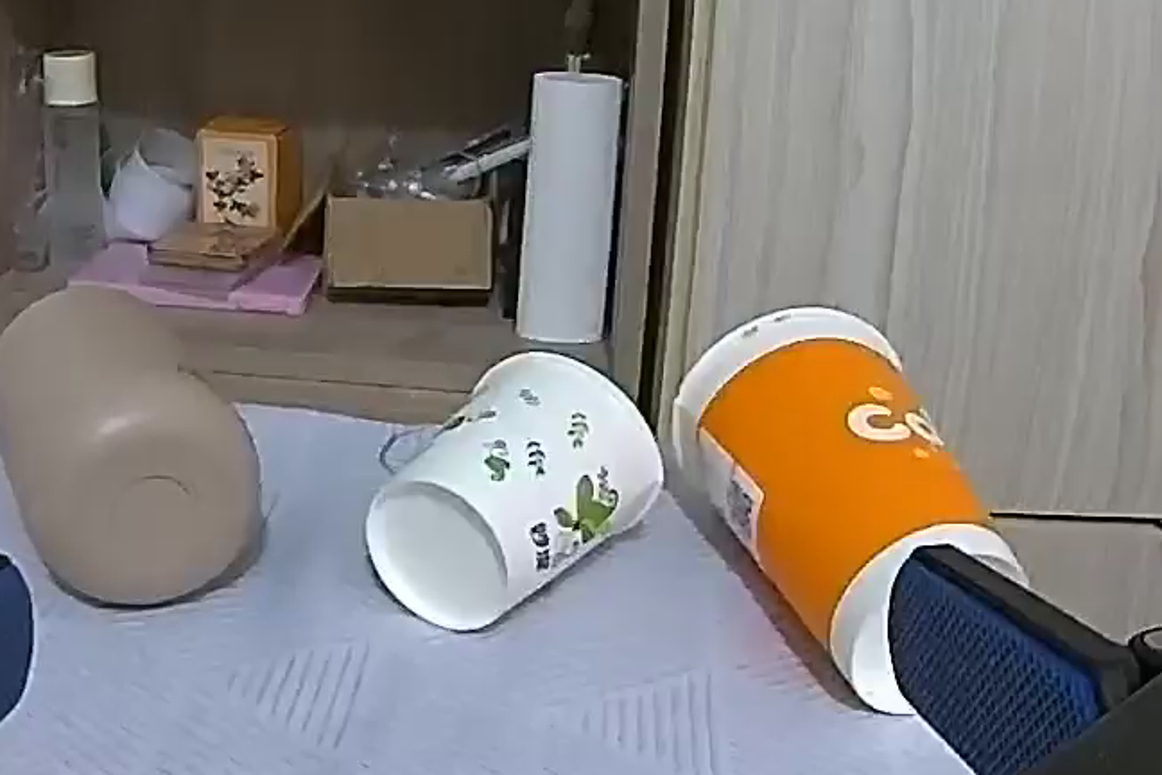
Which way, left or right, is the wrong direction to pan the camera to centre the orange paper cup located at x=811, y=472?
Left

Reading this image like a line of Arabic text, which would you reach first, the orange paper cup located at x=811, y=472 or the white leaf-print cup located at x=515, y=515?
The orange paper cup

